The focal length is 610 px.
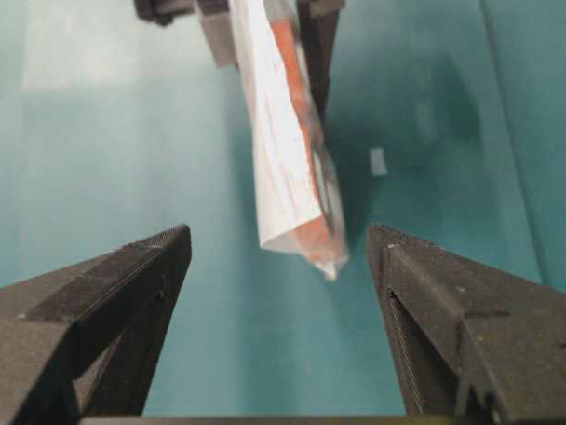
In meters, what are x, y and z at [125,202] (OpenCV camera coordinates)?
(-0.109, -0.007, 0.417)

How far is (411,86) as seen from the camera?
405mm

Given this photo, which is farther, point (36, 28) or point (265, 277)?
point (36, 28)

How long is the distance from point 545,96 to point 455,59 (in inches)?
2.43

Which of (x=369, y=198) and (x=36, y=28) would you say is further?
(x=36, y=28)

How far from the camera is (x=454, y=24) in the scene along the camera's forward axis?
41.1cm

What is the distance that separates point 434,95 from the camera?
15.77 inches

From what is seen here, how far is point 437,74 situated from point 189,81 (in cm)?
17.2

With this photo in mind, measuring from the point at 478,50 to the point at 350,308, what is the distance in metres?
0.19

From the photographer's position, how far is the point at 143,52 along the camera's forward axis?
0.45 m

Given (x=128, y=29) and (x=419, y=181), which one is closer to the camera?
(x=419, y=181)

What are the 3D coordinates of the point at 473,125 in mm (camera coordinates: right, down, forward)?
(123, -56, 391)

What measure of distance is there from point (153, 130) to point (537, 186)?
10.14 inches

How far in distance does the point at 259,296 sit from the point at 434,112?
16.6 cm

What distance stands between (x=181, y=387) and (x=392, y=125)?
0.22 meters

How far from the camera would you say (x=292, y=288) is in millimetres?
383

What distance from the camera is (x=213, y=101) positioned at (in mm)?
425

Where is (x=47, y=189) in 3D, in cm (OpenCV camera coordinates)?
(-16.8, -1.6, 42.9)

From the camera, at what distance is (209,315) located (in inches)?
15.26

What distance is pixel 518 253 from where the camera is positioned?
36.7cm

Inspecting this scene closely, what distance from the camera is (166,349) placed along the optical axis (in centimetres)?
38.7
